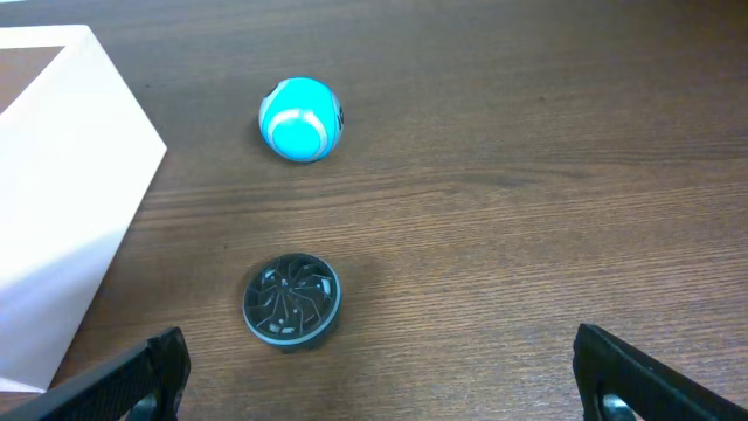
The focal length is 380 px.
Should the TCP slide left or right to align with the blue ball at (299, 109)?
left
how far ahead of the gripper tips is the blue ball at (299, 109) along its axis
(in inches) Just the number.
7.3
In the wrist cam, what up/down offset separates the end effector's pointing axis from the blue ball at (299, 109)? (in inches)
up by 1.1
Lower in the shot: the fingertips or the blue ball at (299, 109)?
the fingertips
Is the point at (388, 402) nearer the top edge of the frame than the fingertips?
no
